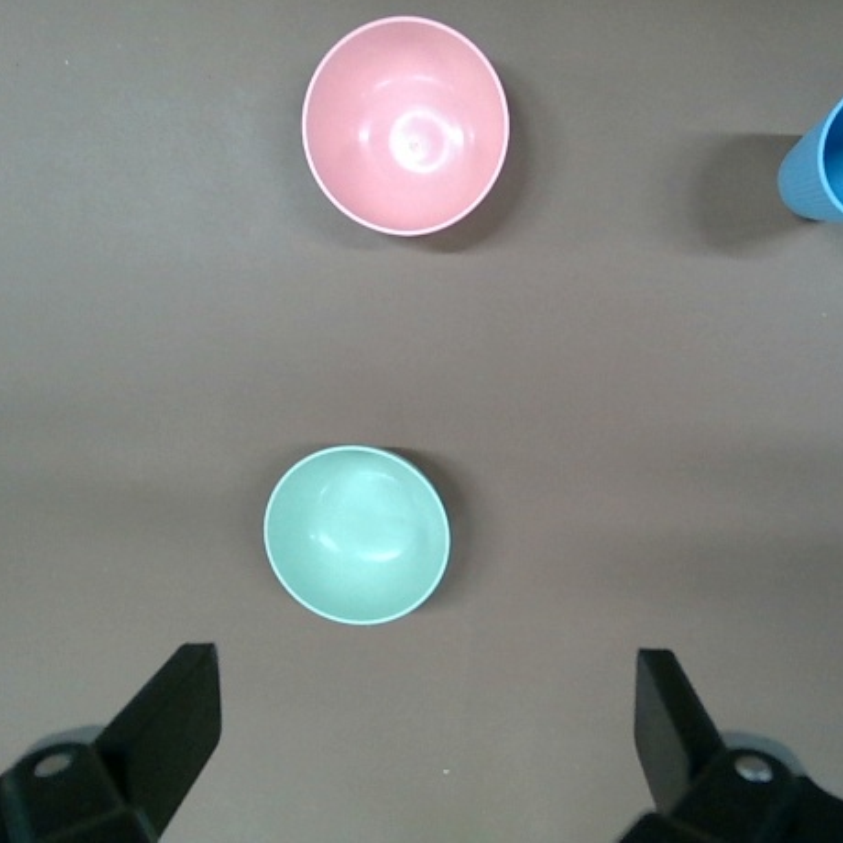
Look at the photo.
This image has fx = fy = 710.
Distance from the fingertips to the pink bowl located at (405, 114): 42.2 centimeters.
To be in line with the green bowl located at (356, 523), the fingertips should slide 8.4 centimeters to the left.
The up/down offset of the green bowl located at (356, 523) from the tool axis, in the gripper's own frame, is 7.8 centimeters down.
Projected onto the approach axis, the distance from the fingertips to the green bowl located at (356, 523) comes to 38.9 centimeters.
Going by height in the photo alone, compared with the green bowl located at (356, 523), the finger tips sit lower.
